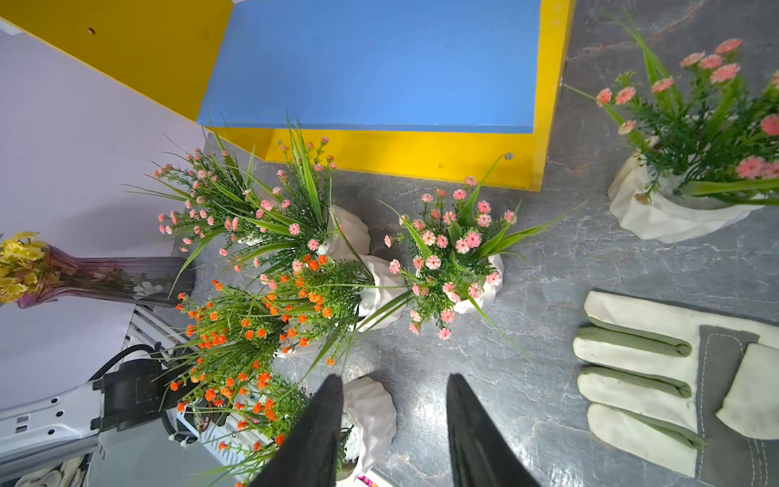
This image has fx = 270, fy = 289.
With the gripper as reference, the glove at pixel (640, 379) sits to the right.
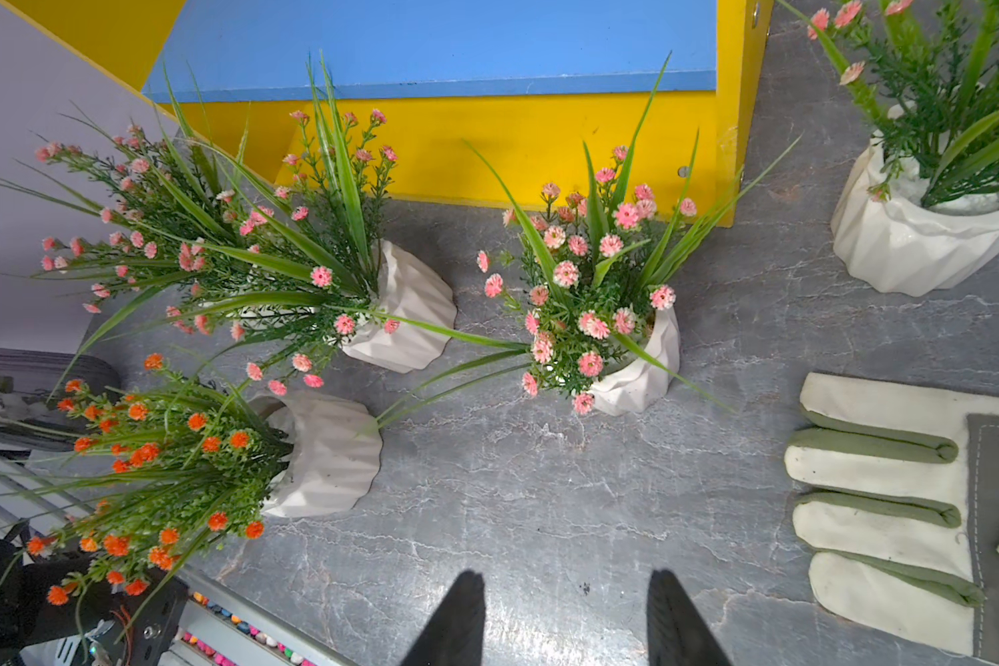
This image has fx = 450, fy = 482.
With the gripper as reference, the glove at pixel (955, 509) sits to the right.
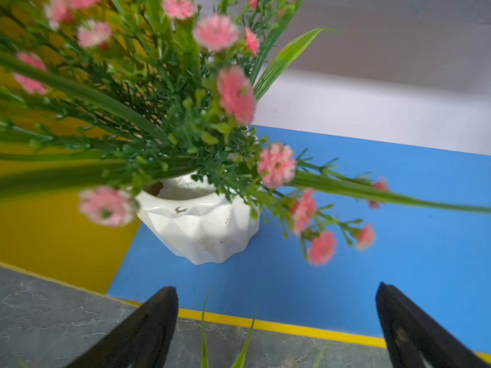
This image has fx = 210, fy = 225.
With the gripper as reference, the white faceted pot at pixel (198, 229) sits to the left.
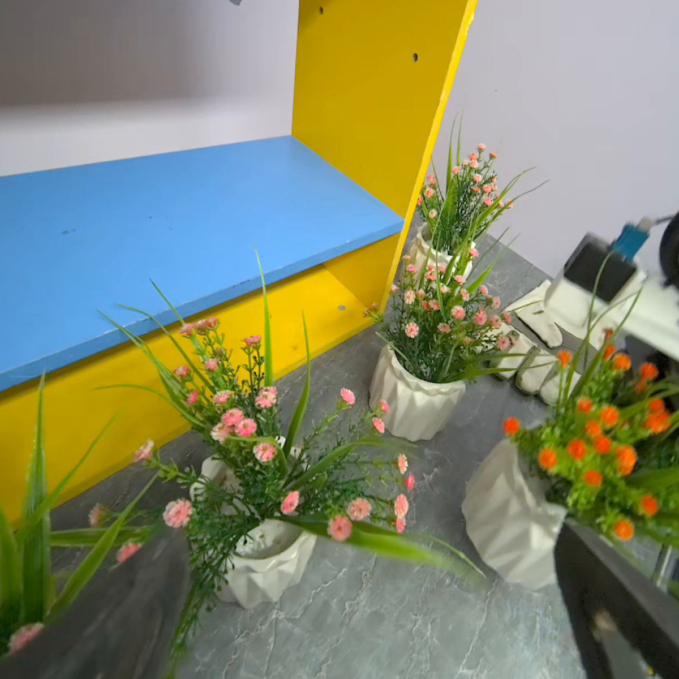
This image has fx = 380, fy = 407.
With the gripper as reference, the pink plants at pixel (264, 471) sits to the left.
